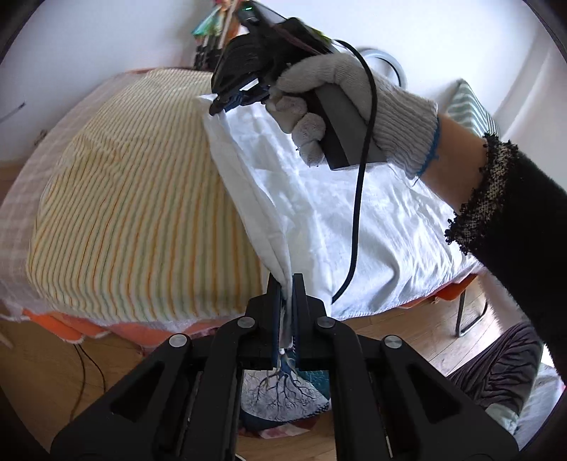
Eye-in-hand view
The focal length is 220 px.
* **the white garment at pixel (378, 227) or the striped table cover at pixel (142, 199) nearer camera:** the striped table cover
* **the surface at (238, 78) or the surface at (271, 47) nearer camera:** the surface at (271, 47)
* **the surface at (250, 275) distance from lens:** 6.8 in
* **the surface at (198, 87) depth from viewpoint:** 15.1 in
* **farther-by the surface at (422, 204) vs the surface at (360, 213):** 3.1 in
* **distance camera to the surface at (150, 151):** 9.4 in
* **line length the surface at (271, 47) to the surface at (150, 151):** 8.3 in
